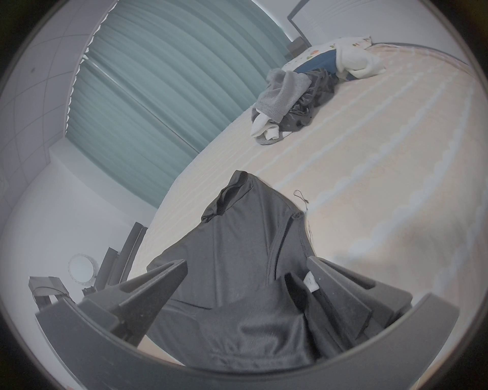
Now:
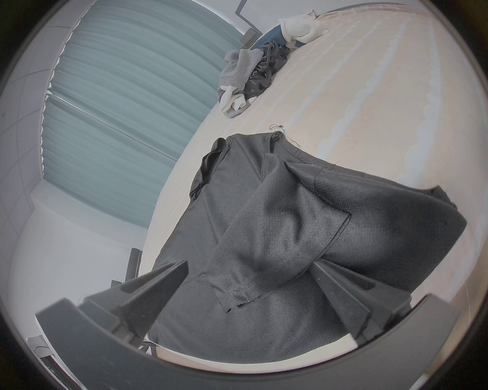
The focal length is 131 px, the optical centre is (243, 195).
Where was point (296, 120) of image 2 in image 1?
[322, 203]
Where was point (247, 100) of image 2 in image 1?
[281, 132]
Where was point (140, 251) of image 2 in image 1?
[143, 227]
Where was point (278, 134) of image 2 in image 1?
[300, 215]
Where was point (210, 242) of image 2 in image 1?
[211, 280]
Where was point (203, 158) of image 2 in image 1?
[222, 190]
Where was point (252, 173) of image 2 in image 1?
[262, 240]
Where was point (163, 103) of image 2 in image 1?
[197, 93]
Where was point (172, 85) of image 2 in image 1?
[210, 78]
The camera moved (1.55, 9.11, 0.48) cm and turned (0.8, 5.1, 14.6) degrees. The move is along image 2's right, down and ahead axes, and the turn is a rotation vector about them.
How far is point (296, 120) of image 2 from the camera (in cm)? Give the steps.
Same point in image 1: (322, 203)
Lens distortion: too large to triangulate
Depth ≈ 15.8 cm
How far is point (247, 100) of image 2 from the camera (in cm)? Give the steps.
Same point in image 1: (281, 132)
Lens distortion: too large to triangulate
Depth ≈ 31.9 cm
